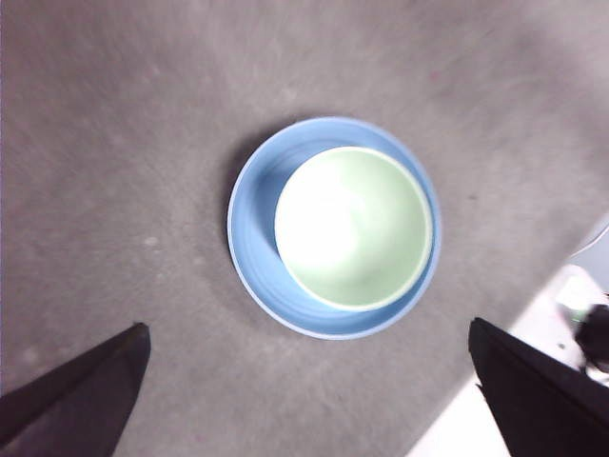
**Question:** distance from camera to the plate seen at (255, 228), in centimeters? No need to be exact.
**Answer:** Approx. 39 cm.

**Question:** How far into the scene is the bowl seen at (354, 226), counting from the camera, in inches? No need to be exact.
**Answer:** Approx. 16 in.

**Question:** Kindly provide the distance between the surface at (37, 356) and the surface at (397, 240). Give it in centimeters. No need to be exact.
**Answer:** Approx. 31 cm.

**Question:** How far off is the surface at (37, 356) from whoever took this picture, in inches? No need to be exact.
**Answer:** Approx. 13 in.

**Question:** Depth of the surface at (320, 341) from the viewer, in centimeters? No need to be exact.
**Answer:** Approx. 40 cm.

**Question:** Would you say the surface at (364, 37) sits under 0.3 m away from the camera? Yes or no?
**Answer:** No.

